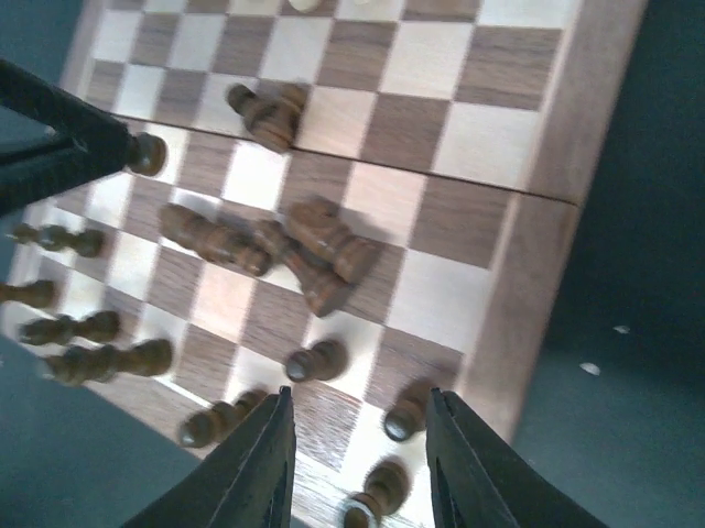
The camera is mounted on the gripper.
Let me check the distance from the point at (453, 360) to the point at (62, 330). (Unit: millimetres) Number only.
172

What is the direct line distance between the point at (659, 290) and the point at (650, 509) in millimetres? Number only.
74

Determine whether the point at (62, 330) is positioned at a distance of less than 300 mm from the camera.
yes

Give me the range from the camera to the point at (517, 73). (Unit: millimetres) Number only.
150

Guess how far the point at (565, 315) is from the lens. (Unit: millimetres) Number only.
159

If you measured straight from the point at (565, 315) to the point at (517, 73) with a ruler, what would you get in millimetres? Number only.
89

Are the camera and the point at (453, 360) separated by more than 70 mm?
yes

